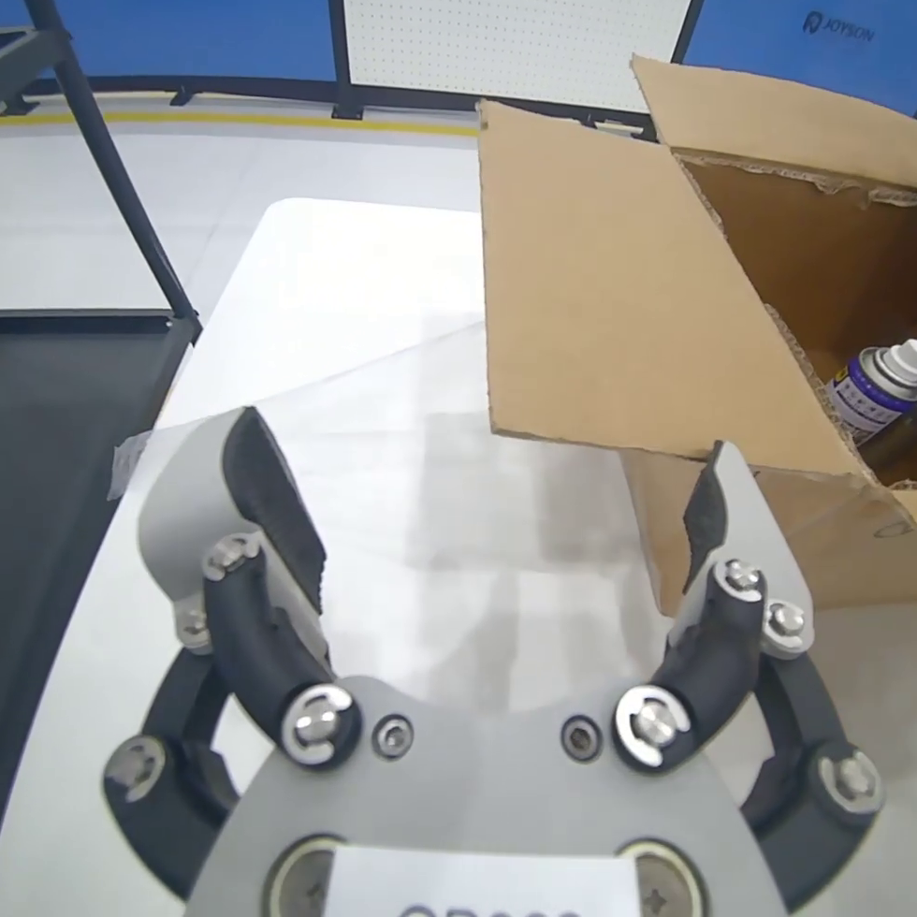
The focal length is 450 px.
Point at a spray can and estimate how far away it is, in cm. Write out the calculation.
Location: (882, 383)
Edges: (864, 351), (906, 411)
Size in pixels = sqrt((906 - 864)**2 + (411 - 351)**2) = 73 px
Real size ~ 4.3 cm
Distance from the camera = focal length * real size / size in pixels = 450 * 4.3 / 73 = 26.5 cm
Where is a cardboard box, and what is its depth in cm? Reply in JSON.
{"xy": [641, 269], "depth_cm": 18.1}
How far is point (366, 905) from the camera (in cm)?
4.4
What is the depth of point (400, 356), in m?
0.361
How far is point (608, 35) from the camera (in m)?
1.895
